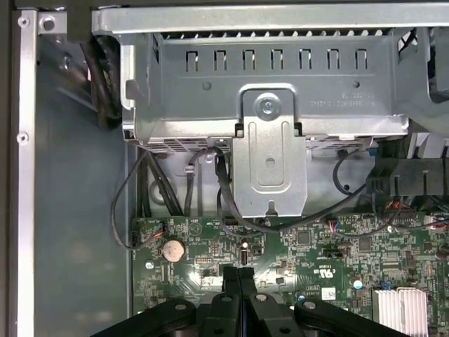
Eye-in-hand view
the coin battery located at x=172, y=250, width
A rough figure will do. 0.02 metres
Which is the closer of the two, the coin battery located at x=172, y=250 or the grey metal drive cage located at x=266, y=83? The grey metal drive cage
